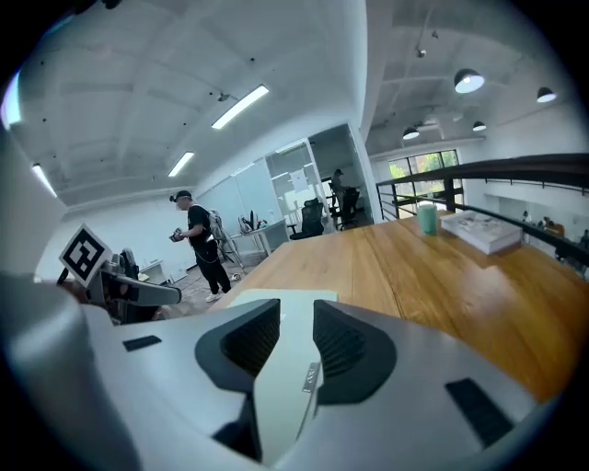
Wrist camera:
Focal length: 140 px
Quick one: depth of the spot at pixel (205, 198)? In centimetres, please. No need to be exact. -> 401 centimetres
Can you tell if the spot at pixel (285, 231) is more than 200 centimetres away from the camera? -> yep
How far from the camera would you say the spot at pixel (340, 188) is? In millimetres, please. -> 4153 millimetres
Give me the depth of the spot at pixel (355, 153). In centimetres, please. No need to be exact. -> 247 centimetres
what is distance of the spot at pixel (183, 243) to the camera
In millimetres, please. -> 3762 millimetres
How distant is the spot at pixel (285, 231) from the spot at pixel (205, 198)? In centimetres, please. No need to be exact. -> 301 centimetres
